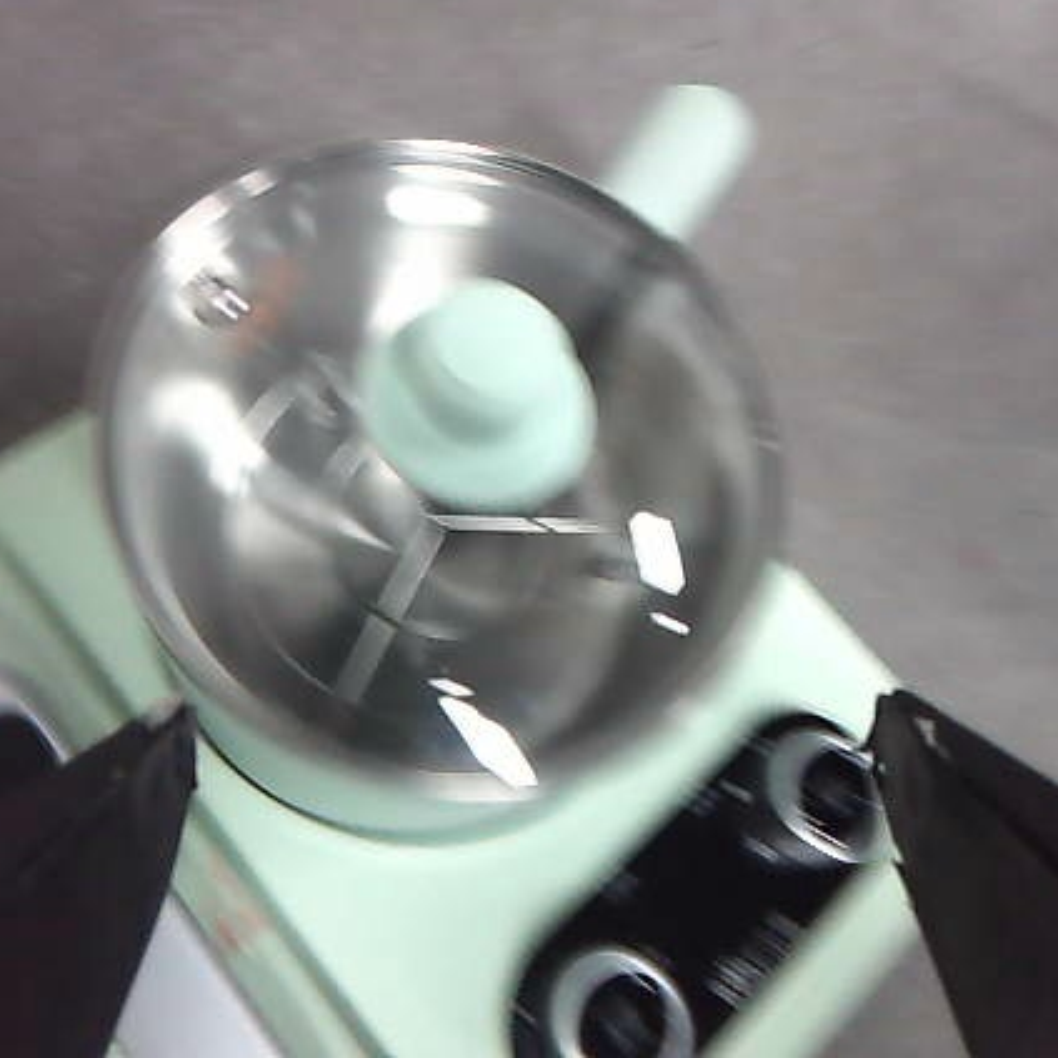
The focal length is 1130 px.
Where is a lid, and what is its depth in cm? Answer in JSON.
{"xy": [446, 461], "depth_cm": 23.1}
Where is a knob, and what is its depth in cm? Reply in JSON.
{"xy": [473, 388], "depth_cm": 21.9}
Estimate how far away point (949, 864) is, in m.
0.10
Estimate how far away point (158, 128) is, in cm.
44.2
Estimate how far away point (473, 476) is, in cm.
23.1
